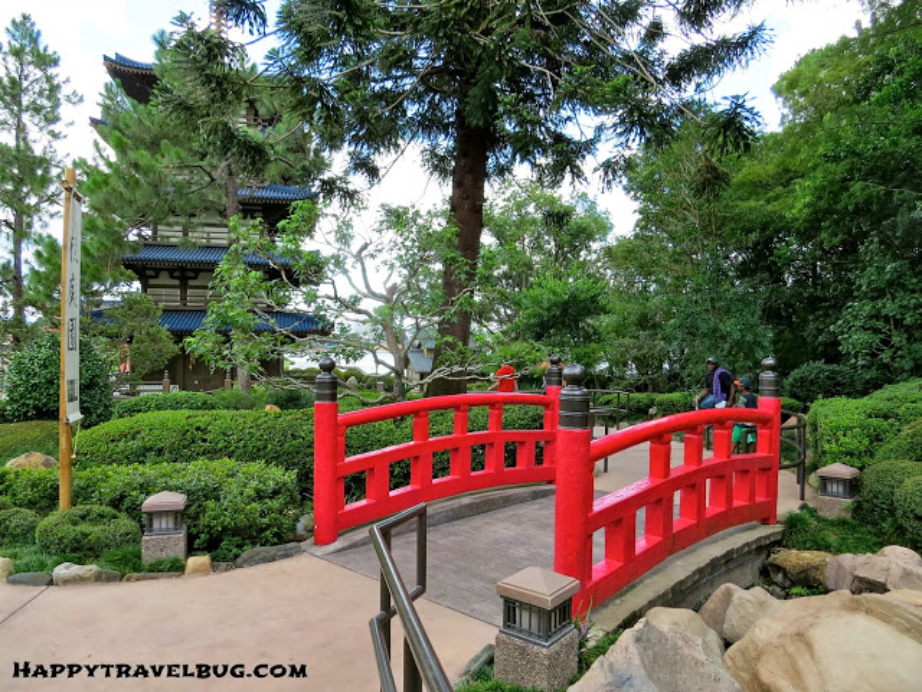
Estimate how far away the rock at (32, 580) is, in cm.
402.7
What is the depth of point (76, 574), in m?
4.055
